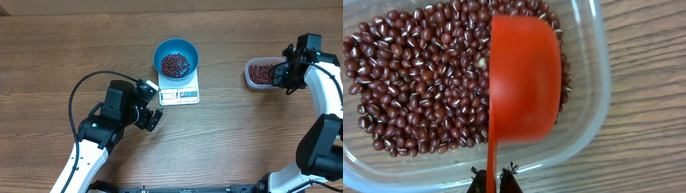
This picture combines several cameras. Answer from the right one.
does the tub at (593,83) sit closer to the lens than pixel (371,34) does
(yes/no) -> no
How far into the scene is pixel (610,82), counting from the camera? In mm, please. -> 182
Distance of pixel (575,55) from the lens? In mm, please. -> 177
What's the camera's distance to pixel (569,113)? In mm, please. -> 184
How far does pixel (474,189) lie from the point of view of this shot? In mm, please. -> 71
